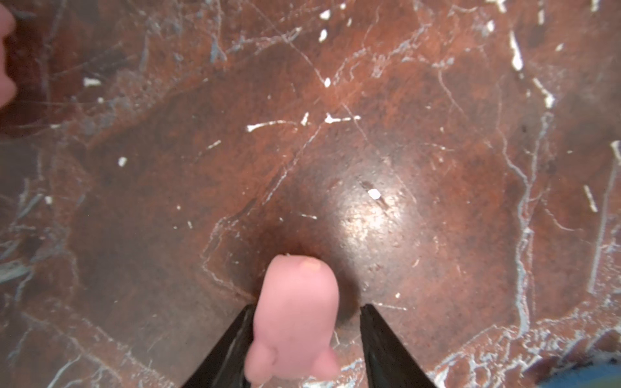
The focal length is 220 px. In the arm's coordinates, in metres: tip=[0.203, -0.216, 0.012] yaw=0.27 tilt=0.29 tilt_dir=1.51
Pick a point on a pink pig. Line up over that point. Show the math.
Pink pig: pixel (279, 341)
Going straight down, the gripper lands at: (307, 319)
Gap right in the image ≈ -0.012 m
Gap up in the image ≈ 0.003 m
Image right, in the arm's axes = (cos(yaw), sin(yaw)) = (cos(0.27), sin(0.27)) = (0.964, 0.267)
Image up, in the arm's axes = (-sin(yaw), cos(yaw)) = (-0.267, 0.964)
Move = gap right × image right + gap up × image up = -0.012 × (0.964, 0.267) + 0.003 × (-0.267, 0.964) = (-0.012, 0.000) m
Target = tip + move = (0.203, -0.216) + (-0.012, 0.000) = (0.191, -0.216) m
Distance to move = √((-0.012)² + 0.000²) = 0.012 m
Lined up before the move (within 0.02 m)? 0.012 < 0.02, so yes
